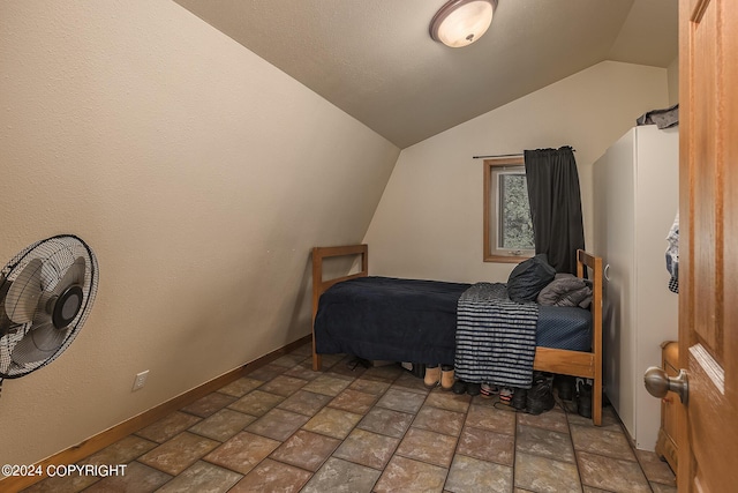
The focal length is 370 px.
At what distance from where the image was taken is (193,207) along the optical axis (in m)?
1.77

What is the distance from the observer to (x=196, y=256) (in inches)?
76.9

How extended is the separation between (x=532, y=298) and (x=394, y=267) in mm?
1661

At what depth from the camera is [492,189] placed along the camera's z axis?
11.8 ft

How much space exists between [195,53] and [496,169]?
293cm

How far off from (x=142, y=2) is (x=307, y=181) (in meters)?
1.42

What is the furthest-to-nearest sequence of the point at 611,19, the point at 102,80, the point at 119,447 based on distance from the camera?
the point at 611,19
the point at 119,447
the point at 102,80

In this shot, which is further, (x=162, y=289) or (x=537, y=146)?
(x=537, y=146)

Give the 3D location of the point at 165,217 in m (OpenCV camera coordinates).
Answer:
(-0.93, -0.13, 1.67)

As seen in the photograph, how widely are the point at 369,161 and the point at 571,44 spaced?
1.71 meters

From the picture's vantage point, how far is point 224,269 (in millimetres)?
2199

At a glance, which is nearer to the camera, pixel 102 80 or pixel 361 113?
pixel 102 80

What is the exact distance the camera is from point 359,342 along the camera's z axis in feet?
9.23

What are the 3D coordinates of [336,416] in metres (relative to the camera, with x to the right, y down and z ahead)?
(-0.20, 1.06, 2.29)

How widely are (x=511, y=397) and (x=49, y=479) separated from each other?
254cm

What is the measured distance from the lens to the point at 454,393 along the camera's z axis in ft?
8.54

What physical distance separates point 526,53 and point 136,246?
2637mm

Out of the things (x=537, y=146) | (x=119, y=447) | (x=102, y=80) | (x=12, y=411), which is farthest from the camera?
(x=537, y=146)

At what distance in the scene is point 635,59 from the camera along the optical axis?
3008mm

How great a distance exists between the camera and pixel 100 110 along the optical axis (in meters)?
1.24

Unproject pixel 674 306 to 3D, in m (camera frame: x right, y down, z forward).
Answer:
(1.54, 0.30, 1.85)

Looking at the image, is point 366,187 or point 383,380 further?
point 366,187

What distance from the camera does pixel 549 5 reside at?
2.00m
